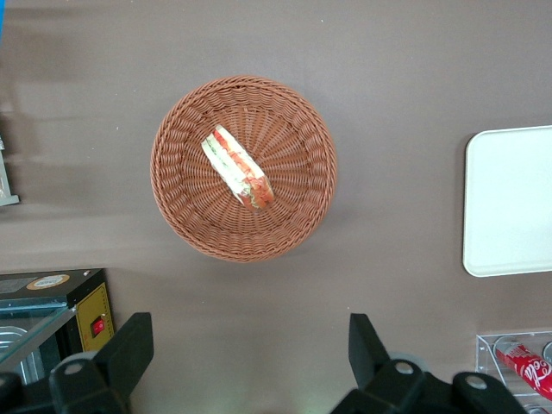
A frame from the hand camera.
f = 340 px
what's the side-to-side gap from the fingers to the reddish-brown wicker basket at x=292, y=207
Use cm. Centering the tool tip on the reddish-brown wicker basket at x=292, y=207 calls for a sideways translation of 3.9 cm to the right.
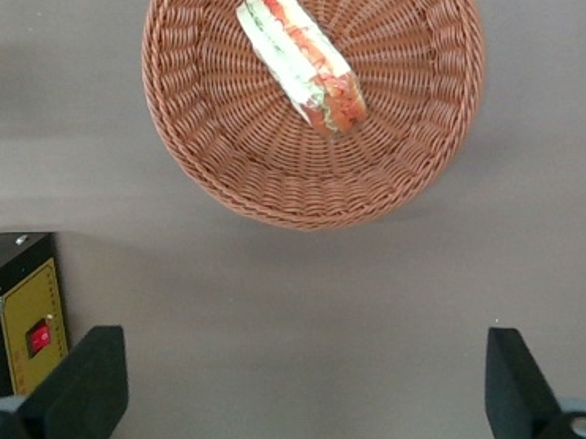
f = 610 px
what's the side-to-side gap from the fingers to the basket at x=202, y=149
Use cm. Centering the tool tip on the basket at x=202, y=149 calls for a sideways translation of 12.5 cm to the left.
